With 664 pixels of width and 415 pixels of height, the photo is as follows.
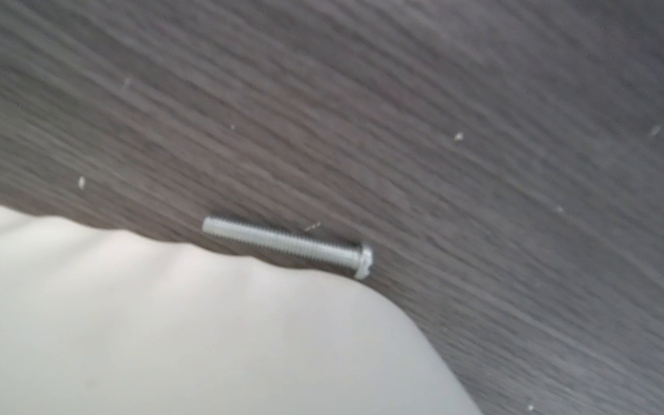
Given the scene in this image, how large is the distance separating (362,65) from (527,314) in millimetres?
81

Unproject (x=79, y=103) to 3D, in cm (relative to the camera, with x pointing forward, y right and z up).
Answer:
(6.2, -5.9, 2.3)

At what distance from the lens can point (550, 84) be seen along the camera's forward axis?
77mm

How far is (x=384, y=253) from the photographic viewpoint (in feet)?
0.274

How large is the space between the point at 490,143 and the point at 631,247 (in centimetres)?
5.0

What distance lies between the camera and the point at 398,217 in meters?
0.081

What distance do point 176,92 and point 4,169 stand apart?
0.160ft

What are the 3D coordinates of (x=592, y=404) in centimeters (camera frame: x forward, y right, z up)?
(10.9, 8.5, -6.1)

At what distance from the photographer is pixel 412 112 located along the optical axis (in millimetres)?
74

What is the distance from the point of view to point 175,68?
0.207ft

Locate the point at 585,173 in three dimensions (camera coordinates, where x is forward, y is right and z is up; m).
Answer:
(0.084, 0.061, 0.007)

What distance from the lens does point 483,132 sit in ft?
0.254

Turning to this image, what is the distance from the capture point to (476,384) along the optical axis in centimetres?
10.1

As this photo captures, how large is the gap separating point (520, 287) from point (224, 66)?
0.096 metres

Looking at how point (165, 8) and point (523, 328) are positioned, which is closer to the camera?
point (165, 8)

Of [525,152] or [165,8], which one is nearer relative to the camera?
[165,8]

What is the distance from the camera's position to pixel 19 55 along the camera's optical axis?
57 mm

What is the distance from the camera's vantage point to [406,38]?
0.069 metres

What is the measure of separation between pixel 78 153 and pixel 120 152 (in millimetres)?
10

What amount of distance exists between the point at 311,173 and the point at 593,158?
0.224 ft
